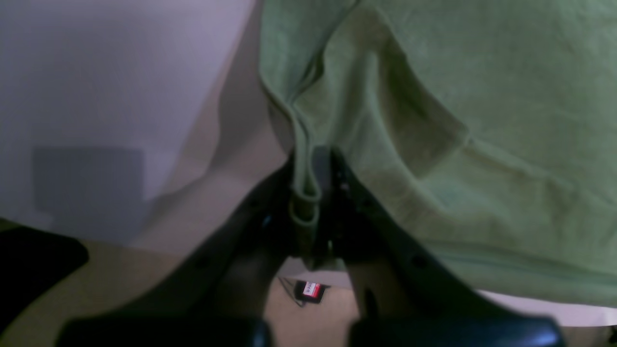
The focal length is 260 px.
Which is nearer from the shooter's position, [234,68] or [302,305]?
[234,68]

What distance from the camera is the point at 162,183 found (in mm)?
132

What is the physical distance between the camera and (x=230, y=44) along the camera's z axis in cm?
12.3

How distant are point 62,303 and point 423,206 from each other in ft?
4.123

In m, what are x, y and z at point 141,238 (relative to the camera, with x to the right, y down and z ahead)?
(-0.090, 0.033, 0.136)

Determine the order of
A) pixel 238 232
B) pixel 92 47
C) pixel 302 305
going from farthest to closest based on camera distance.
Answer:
pixel 302 305, pixel 92 47, pixel 238 232

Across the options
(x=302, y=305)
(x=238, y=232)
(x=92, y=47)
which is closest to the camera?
(x=238, y=232)

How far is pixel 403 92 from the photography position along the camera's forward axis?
14.7 centimetres

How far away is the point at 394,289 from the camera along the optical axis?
0.204 ft

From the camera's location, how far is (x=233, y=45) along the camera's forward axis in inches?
4.87

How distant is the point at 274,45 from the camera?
126 mm

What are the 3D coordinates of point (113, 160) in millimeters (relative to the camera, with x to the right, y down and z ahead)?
(-97, -8, 126)

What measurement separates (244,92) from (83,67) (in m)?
0.071

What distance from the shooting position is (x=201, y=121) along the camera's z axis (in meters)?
0.129

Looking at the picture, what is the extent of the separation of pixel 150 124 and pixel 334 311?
3.567 feet

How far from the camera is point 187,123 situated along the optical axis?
5.05 inches

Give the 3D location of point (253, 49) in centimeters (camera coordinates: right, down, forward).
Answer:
(-2.9, -6.1, 12.5)

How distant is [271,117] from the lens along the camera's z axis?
0.133m

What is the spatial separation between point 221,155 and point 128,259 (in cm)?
100.2

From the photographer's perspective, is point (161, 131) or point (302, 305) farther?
point (302, 305)

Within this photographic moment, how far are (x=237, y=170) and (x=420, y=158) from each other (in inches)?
4.10
